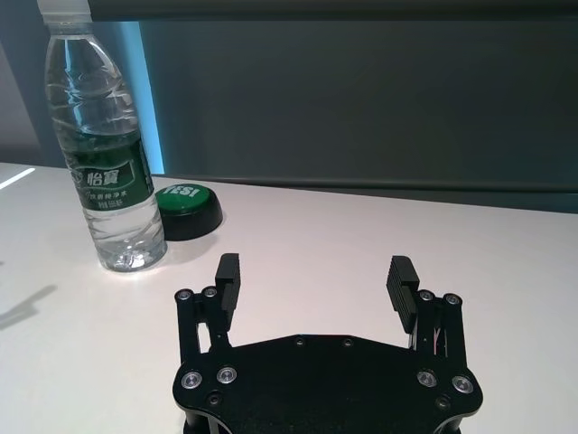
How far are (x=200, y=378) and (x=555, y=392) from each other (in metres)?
0.248

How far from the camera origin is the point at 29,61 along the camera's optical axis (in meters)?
0.602

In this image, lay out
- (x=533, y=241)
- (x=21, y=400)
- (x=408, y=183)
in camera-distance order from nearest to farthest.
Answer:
(x=21, y=400)
(x=533, y=241)
(x=408, y=183)

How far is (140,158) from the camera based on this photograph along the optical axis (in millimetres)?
308

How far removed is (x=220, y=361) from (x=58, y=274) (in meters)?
0.311

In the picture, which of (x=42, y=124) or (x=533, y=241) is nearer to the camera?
(x=533, y=241)

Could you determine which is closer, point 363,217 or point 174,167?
point 363,217

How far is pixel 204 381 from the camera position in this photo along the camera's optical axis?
3.98 inches

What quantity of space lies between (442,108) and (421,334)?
0.894 metres

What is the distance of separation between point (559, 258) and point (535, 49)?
26.75 inches

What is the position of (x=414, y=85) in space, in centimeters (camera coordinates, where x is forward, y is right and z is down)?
(87.4, 30.3, -33.4)

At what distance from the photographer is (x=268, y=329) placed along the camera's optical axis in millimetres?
281

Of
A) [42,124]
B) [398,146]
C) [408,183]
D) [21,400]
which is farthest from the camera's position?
[398,146]

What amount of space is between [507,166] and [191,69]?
2.875 feet

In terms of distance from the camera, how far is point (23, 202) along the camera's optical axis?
0.474m

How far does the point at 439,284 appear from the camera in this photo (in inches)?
12.84

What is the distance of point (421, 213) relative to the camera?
43.8 centimetres

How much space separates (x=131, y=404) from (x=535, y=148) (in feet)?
3.463

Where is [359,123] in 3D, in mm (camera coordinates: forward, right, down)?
(938, 181, -257)

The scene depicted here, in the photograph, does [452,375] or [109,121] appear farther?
[109,121]

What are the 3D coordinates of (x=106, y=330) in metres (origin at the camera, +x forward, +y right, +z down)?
(0.281, -0.147, 0.087)

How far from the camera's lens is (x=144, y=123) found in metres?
1.019

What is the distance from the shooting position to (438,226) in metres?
0.412
